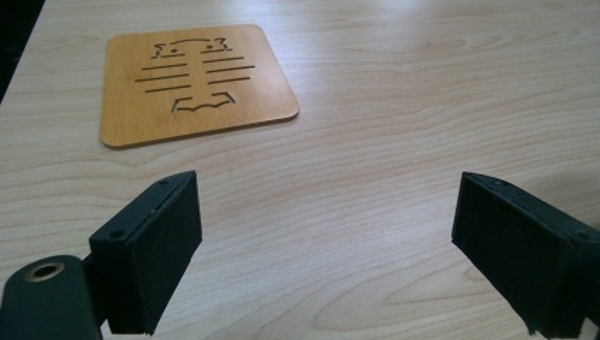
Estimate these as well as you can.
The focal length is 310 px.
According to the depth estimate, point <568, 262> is 6.1 cm from the camera.
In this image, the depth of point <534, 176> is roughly 21.9 cm.
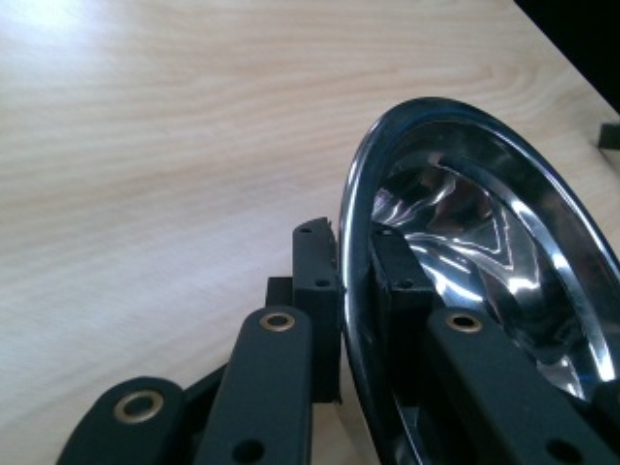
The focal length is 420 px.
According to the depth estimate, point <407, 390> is 7.6 cm from the camera.
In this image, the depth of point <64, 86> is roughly 17.1 cm.
